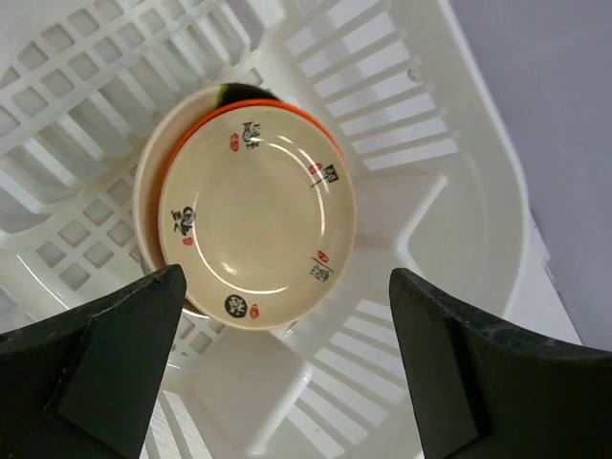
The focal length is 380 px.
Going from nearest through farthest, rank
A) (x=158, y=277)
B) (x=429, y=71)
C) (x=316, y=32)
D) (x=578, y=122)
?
1. (x=158, y=277)
2. (x=429, y=71)
3. (x=316, y=32)
4. (x=578, y=122)

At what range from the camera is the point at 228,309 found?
0.815 feet

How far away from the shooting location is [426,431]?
0.107m

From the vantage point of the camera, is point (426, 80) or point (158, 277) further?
point (426, 80)

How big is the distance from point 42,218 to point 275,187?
154 mm

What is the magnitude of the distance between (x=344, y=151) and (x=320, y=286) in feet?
0.525

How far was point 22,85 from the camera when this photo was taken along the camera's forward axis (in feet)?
0.802

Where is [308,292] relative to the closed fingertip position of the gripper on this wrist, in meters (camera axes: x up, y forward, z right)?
(-0.028, 0.133, 0.013)

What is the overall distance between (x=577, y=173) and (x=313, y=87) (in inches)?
17.92

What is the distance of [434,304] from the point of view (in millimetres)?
101

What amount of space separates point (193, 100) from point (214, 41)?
11.6 cm

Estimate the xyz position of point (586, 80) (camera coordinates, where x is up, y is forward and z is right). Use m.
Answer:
(0.186, 0.453, 0.351)

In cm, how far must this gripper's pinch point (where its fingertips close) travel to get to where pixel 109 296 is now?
6.4

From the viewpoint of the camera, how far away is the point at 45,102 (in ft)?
0.826

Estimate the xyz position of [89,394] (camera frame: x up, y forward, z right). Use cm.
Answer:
(-3.7, 8.5, -4.8)

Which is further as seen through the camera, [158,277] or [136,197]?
[136,197]

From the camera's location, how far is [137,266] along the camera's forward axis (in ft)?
0.944

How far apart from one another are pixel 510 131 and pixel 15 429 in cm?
65.6

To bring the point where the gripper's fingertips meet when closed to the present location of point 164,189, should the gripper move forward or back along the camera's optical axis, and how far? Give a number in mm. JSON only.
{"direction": "forward", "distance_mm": 66}

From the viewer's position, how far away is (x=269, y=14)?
0.974ft

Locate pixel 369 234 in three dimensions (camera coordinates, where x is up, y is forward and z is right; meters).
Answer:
(-0.001, 0.326, 0.061)

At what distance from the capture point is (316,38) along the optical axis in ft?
1.004

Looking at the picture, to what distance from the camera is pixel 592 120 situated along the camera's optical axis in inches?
19.11

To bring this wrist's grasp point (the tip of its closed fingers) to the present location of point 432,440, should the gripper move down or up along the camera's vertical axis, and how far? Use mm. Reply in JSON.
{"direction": "down", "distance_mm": 40}

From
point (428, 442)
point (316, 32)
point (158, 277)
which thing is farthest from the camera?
point (316, 32)

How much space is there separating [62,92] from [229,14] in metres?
0.141
